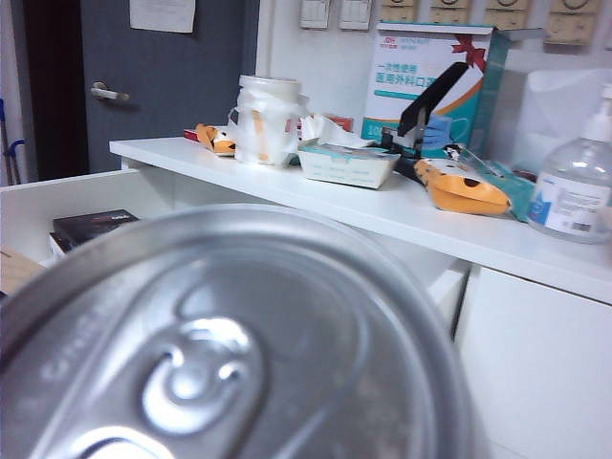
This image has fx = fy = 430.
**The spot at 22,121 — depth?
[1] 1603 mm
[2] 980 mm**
1

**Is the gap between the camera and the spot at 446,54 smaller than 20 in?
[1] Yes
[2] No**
2

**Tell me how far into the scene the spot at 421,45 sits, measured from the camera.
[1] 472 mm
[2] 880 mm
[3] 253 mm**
2

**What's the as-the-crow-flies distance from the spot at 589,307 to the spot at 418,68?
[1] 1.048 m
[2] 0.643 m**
2

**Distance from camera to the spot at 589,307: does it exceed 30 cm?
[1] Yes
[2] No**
1

